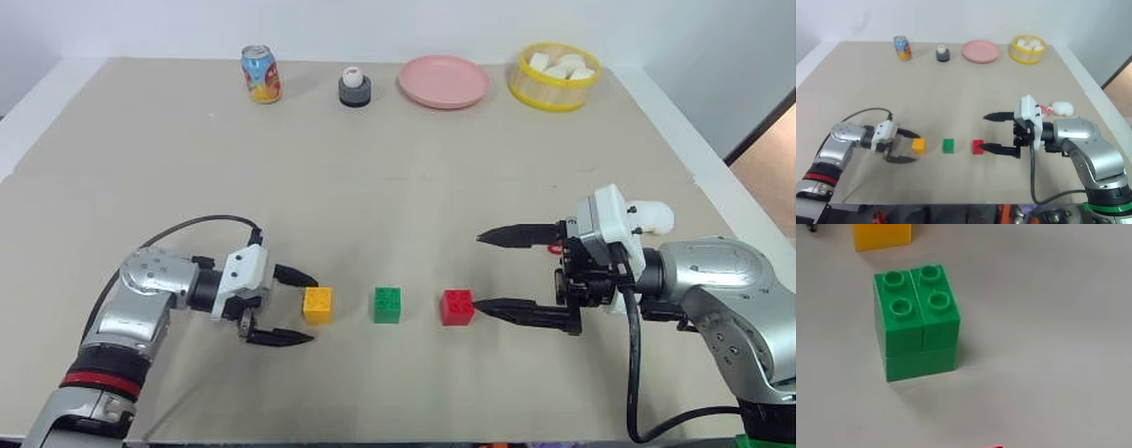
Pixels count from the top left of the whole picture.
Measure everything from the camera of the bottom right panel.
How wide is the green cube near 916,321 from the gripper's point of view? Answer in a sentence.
The width across the green cube near 916,321 works out to 3.3 cm.
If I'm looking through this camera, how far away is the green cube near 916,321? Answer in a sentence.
Relative to the camera, the green cube near 916,321 sits at a depth of 21.1 cm.
